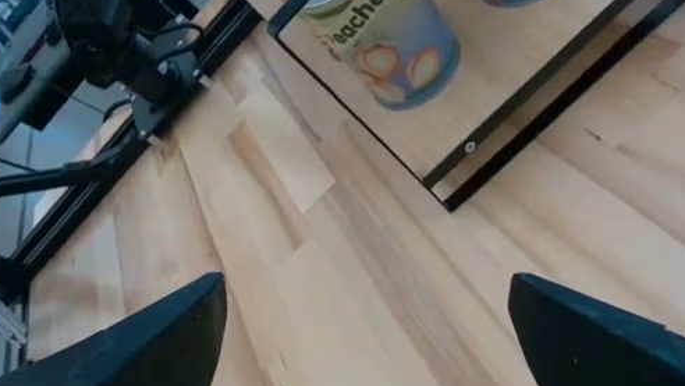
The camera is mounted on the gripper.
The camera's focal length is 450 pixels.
Q1. Can you tell if the shelf at x=545, y=77 is closer to the camera than the surface at x=116, y=195? (yes/no)
A1. Yes.

Q2. From the camera, how far is the surface at x=112, y=134? Round it. Answer in a sentence.
A2. The depth at the surface at x=112, y=134 is 71 centimetres.

Q3. Camera-to-surface at x=398, y=264 range? Round it. Answer in a sentence.
A3. The camera is separated from the surface at x=398, y=264 by 32 centimetres.

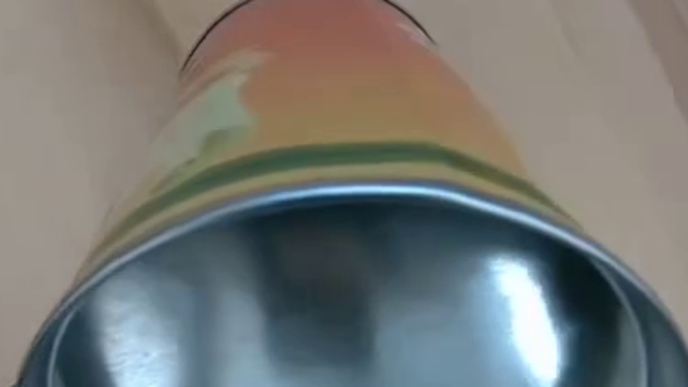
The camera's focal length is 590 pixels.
Q4. Can you tell if the carried can at x=347, y=331 is closer to the camera than the surface at x=685, y=296? (yes/no)
A4. Yes.

Q5. From the camera, how far is the surface at x=672, y=282? Round it. Answer in a sentence.
A5. The depth at the surface at x=672, y=282 is 19 centimetres.

Q6. Camera-to-surface at x=183, y=367 range? Round it. Answer in a sentence.
A6. The camera is separated from the surface at x=183, y=367 by 7 centimetres.

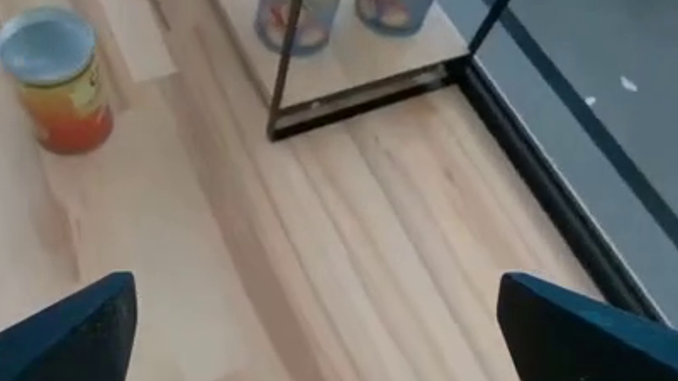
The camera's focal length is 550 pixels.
Q7. Can you tell if the shelf at x=414, y=77 is closer to the camera than the orange-sided can at x=53, y=82? (yes/no)
A7. No.

Q8. From the camera, how far is the surface at x=329, y=369? Round it. Answer in a sentence.
A8. The depth at the surface at x=329, y=369 is 40 centimetres.

Q9. Camera-to-surface at x=541, y=337 range? Round it. Answer in a sentence.
A9. The camera is separated from the surface at x=541, y=337 by 10 centimetres.

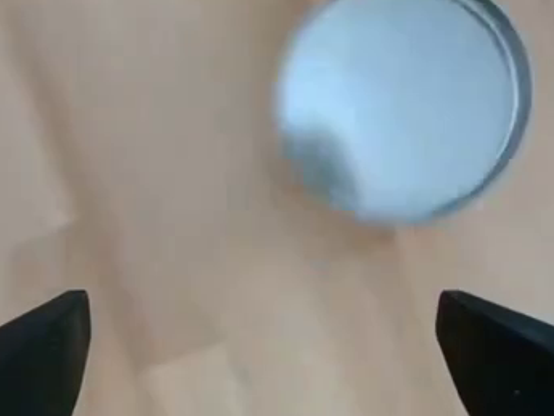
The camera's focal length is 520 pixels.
Q10. Can you tell if the can at x=403, y=95 is closer to the camera than the surface at x=326, y=219? (yes/no)
A10. Yes.

Q11. From the camera, how far is the surface at x=225, y=342? Round it. Answer in a sentence.
A11. The depth at the surface at x=225, y=342 is 25 centimetres.

Q12. Camera-to-surface at x=275, y=301 range? Round it. Answer in a sentence.
A12. The camera is separated from the surface at x=275, y=301 by 25 centimetres.

